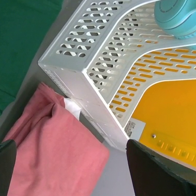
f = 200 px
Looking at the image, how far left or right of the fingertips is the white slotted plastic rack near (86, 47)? right by 0.7 inches
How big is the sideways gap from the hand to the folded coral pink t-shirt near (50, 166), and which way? left by 1.3 inches
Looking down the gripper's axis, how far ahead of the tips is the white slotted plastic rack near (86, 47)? 6.2 inches
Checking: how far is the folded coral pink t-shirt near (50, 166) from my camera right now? 11.6 inches
